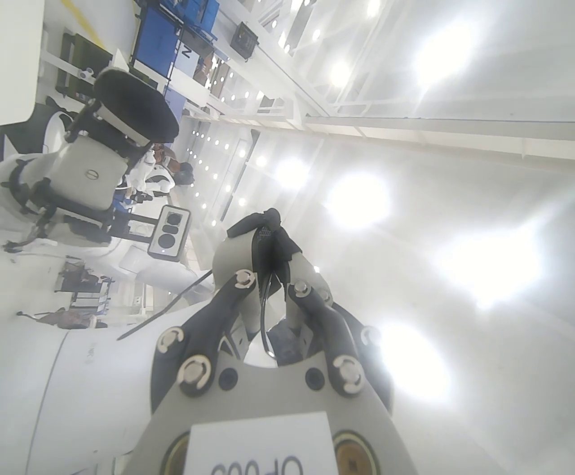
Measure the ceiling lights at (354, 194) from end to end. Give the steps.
True span ~ 113.7 cm
Edges: (348, 176), (365, 225)
Span in pixels = sqrt((365 - 348)**2 + (225 - 176)**2) = 52 px
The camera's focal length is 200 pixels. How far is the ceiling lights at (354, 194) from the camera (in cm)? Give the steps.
Depth = focal length * true span / span in pixels = 200 * 113.7 / 52 = 437.3 cm
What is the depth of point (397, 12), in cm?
392.1
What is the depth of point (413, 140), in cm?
369.6
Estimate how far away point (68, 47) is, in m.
2.175
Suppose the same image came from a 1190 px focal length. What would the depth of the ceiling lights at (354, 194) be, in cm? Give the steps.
Depth = focal length * true span / span in pixels = 1190 * 113.7 / 52 = 2602.0 cm
